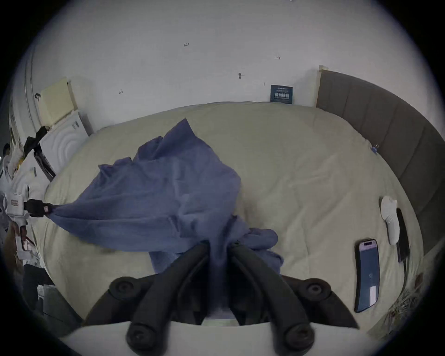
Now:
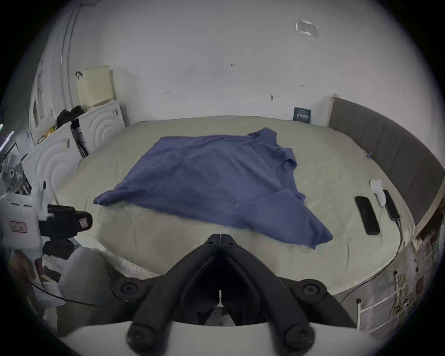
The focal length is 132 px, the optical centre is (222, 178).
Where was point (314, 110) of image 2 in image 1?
[297, 87]
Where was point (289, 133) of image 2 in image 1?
[257, 122]
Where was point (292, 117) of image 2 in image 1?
[268, 98]
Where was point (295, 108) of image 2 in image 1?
[272, 86]
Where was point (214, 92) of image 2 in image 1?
[168, 81]
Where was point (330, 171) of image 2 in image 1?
[318, 193]
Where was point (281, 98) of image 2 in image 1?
[253, 75]
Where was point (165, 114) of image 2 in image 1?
[123, 115]
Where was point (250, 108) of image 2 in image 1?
[214, 93]
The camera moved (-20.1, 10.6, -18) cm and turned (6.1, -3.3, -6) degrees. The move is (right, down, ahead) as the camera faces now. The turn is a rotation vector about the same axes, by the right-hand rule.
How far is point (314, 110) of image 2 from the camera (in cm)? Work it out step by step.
Same point in image 1: (297, 87)
Lens distortion: too large to triangulate
Depth by eye ≈ 94.0 cm
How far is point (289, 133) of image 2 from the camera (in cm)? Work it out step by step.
Same point in image 1: (257, 122)
Lens distortion: too large to triangulate
Depth by eye ≈ 68.2 cm
